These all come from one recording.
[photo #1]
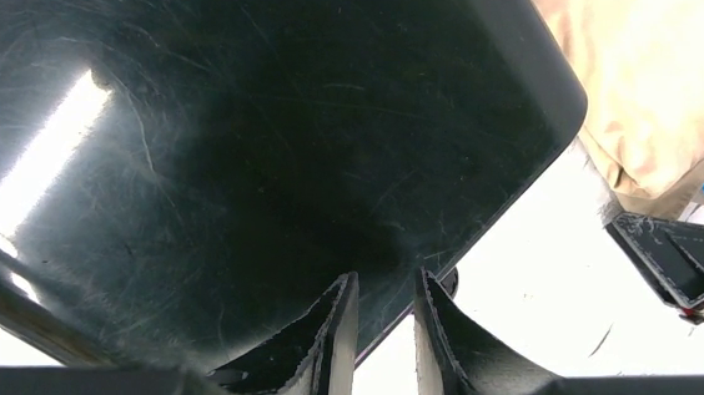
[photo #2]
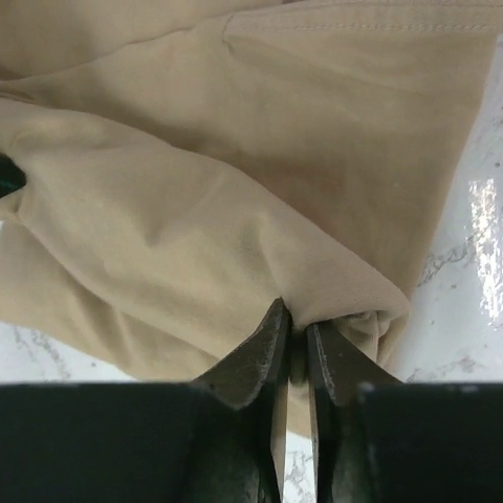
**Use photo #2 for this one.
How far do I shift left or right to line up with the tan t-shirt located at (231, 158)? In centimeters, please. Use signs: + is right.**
-3.1

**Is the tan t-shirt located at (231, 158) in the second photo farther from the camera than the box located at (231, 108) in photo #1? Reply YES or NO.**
YES.

